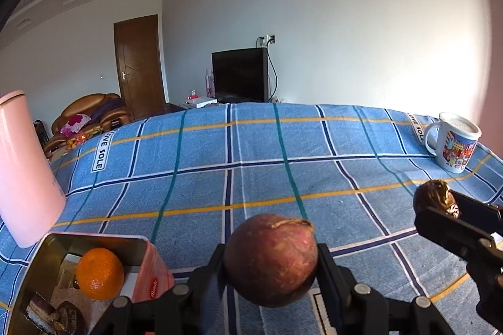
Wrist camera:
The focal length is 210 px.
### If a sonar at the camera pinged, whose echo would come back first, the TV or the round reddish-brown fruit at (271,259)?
the round reddish-brown fruit

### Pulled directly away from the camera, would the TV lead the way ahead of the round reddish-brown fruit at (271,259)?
yes

